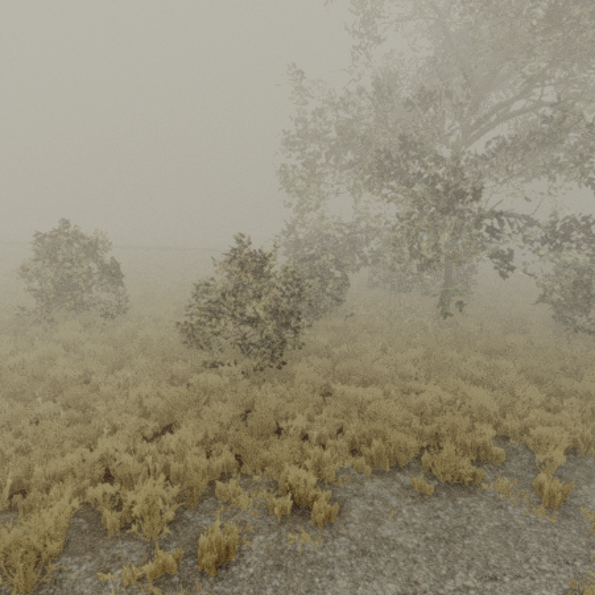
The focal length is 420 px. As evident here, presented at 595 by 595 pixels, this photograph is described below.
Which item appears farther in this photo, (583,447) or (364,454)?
(583,447)

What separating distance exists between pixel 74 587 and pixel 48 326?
10012 millimetres

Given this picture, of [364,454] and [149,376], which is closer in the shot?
[364,454]

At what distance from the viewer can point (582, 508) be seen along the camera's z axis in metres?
5.65

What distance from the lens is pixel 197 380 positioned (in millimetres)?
8826

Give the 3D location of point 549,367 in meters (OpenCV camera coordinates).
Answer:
(6.51, 1.90, 11.12)

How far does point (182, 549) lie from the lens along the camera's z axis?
14.4ft

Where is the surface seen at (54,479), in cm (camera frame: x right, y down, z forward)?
(-329, 248, 534)

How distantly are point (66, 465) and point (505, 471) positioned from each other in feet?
21.3

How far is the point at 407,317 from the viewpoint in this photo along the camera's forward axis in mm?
15791

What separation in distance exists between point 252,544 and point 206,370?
5.79m

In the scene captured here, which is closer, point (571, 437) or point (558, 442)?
point (558, 442)

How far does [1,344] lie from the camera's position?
34.0 ft

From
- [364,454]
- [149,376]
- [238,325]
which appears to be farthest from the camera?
[238,325]

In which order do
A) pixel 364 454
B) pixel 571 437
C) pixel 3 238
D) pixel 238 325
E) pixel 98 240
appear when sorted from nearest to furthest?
pixel 364 454
pixel 571 437
pixel 238 325
pixel 98 240
pixel 3 238

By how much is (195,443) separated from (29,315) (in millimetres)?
9191

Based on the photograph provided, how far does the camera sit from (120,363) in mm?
9799

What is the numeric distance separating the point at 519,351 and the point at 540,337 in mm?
2869

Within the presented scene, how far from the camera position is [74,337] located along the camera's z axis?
1095 cm

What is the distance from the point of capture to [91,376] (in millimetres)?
9269

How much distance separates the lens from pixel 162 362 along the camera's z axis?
10236 mm

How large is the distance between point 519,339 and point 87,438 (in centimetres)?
1261
